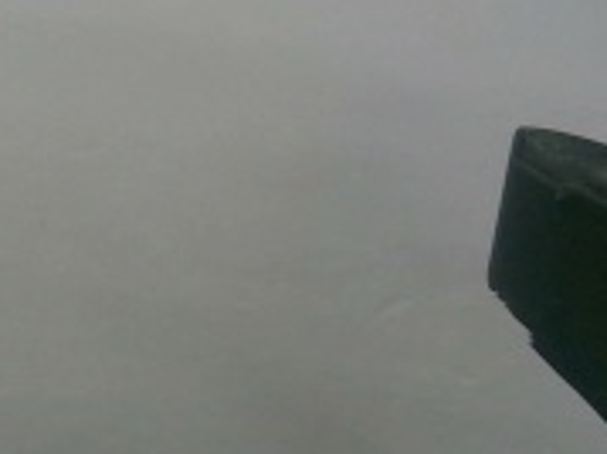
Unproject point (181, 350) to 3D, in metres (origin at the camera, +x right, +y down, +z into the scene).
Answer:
(-0.023, 0.023, 0.137)

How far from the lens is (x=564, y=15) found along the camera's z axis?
204mm

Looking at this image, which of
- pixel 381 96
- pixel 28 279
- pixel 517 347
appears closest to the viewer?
pixel 28 279

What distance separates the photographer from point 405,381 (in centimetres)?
14.6

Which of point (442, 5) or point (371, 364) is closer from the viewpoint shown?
point (371, 364)

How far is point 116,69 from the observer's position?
0.527 feet

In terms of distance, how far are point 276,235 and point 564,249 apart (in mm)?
70

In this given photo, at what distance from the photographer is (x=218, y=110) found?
163 mm

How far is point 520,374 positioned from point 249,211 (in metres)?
0.06

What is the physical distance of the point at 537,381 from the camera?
15.4cm

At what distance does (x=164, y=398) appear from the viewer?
0.434ft

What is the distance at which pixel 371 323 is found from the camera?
0.15 metres

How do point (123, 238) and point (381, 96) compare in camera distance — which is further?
point (381, 96)

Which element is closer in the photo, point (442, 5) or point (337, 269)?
point (337, 269)

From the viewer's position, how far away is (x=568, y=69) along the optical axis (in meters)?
0.20

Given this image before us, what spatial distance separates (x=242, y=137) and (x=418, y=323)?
5.2 centimetres

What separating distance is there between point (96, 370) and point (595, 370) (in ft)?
0.26

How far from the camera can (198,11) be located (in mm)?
174

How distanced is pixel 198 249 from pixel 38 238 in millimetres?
32

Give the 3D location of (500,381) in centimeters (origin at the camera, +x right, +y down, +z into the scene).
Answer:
(3.5, 2.9, 15.2)

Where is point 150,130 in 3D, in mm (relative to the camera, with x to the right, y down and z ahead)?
(-33, -21, 156)

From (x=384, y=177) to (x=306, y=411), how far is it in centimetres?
5.5

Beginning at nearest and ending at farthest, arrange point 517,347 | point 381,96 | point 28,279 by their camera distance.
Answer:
1. point 28,279
2. point 517,347
3. point 381,96
